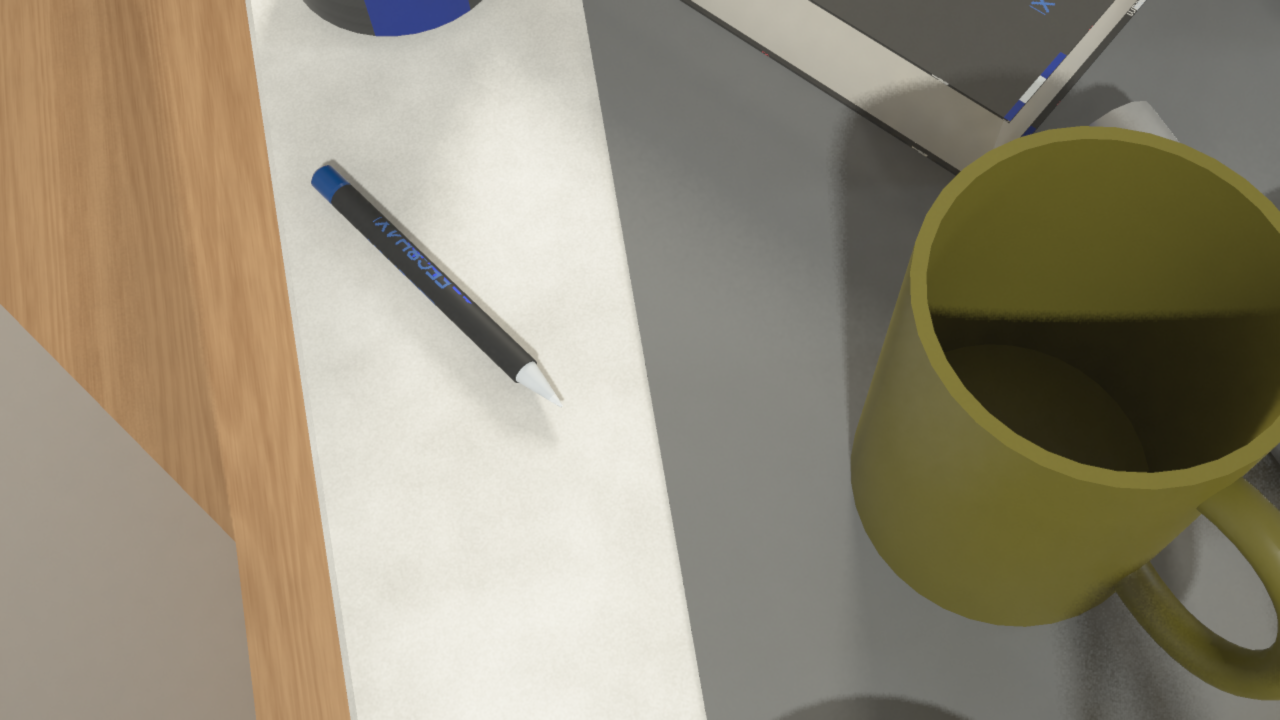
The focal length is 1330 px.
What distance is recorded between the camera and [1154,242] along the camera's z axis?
28.1 cm

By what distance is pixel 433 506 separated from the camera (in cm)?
33.2

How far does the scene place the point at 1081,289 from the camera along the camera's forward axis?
1.011 ft

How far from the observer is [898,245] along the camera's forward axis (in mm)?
359

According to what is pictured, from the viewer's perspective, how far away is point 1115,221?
0.924 feet

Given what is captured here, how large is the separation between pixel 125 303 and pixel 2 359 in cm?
58.0

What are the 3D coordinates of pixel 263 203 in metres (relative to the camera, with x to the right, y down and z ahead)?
(-0.397, -0.165, 1.402)

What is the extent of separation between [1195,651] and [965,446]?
0.08 m

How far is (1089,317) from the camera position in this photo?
316 mm

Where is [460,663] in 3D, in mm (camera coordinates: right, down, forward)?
(-42, 72, 315)

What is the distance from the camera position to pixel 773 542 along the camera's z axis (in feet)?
1.06

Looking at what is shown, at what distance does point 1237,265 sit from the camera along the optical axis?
0.26 metres

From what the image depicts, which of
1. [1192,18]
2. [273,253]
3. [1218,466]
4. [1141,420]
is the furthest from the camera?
[273,253]

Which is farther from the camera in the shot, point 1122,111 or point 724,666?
point 1122,111

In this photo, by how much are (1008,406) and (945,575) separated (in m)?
0.06

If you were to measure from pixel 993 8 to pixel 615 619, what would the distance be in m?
0.19

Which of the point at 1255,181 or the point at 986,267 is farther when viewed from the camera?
the point at 1255,181
